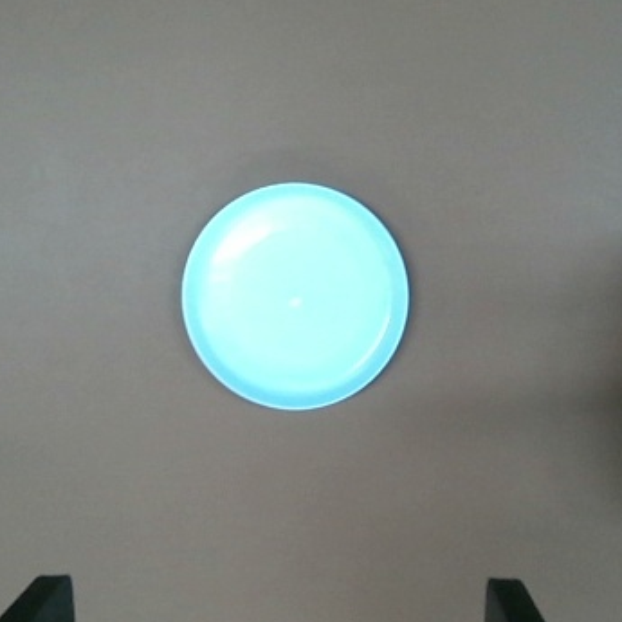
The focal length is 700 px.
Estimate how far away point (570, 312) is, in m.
0.585
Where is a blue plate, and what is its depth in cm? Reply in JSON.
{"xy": [294, 294], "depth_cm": 58.3}
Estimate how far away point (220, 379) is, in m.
0.590
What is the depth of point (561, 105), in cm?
56.2
